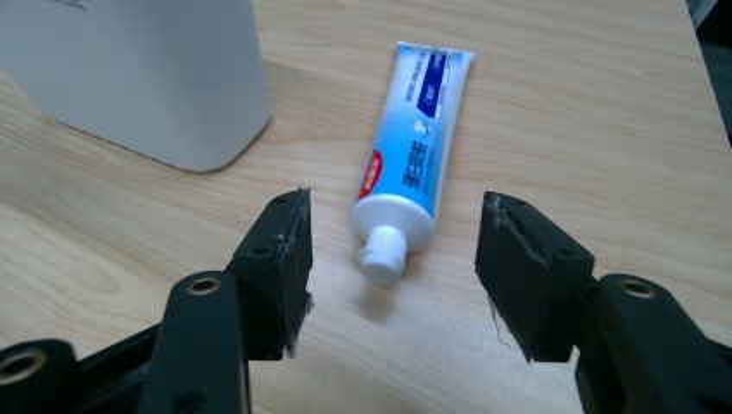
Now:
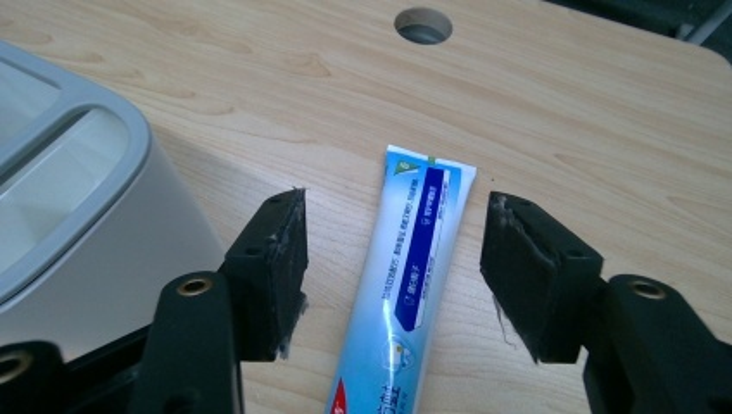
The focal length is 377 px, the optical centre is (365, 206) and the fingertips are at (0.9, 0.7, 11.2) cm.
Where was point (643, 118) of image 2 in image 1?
[613, 27]
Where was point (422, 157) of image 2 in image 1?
[426, 47]
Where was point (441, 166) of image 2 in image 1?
[443, 52]
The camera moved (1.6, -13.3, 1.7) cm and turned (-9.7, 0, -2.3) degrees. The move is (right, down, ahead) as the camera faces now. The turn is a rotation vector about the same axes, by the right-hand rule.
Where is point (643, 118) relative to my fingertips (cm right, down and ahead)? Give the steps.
Match in image 1: (613, 27)
Lens distortion: small
With the camera's turn undone = (613, 27) rotated by (9.7, 0, 2.3) degrees = (647, -47)
Disparity in y = -47 − 118 = -165 px
Pixels from centre = -47 − 206 = -253 px
Depth = (focal length × move down − pixels from centre × move ahead) / disparity = (377 × (-13.3) − (-253) × 1.7) / (-165) = (-5014.1 − (-430.1)) / (-165) = -4584 / (-165) = 27.8 cm
Right of the camera ≈ 20.7 cm
Down from the camera ≈ -6.6 cm
From the fingertips = (right, down, depth) − fingertips = (20.7, -6.6, 27.8) − (0.9, 0.7, 11.2) = (19.8, -7.3, 16.6) cm
If I closed now, would that point be between the fingertips? no
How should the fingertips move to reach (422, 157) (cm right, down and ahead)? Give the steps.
Match in image 1: (426, 47)
Lens distortion: small
With the camera's turn undone = (426, 47) rotated by (9.7, 0, 2.3) degrees = (440, -32)
Disparity in y = -32 − 157 = -189 px
Pixels from centre = -32 − 206 = -238 px
Depth = (focal length × move down − pixels from centre × move ahead) / disparity = (377 × (-13.3) − (-238) × 1.7) / (-189) = (-5014.1 − (-404.6)) / (-189) = -4609.5 / (-189) = 24.4 cm
Right of the camera = (x − centre x) × depth / focal length = (422 − 365) × 24.4 / 377 = 3.7 cm
Down from the camera = (y − centre y) × depth / focal length = (157 − 206) × 24.4 / 377 = -3.2 cm
From the fingertips = (right, down, depth) − fingertips = (3.7, -3.2, 24.4) − (0.9, 0.7, 11.2) = (2.8, -3.9, 13.2) cm
If I closed now, would that point be between the fingertips? no
